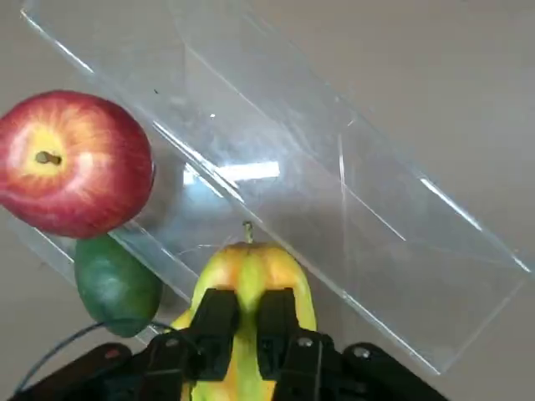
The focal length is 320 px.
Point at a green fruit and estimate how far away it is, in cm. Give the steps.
Position in the image: (117, 283)
Edges: (74, 253), (151, 320)
Size in the image = √((151 - 74)² + (320 - 253)²) = 102 px
True size ≈ 7.8 cm
Distance = focal length × true size / size in the image = 320 × 7.8 / 102 = 24.5 cm
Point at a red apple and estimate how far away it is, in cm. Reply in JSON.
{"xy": [73, 162], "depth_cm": 15.4}
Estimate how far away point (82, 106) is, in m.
0.159
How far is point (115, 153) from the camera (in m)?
0.162
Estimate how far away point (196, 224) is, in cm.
31.6
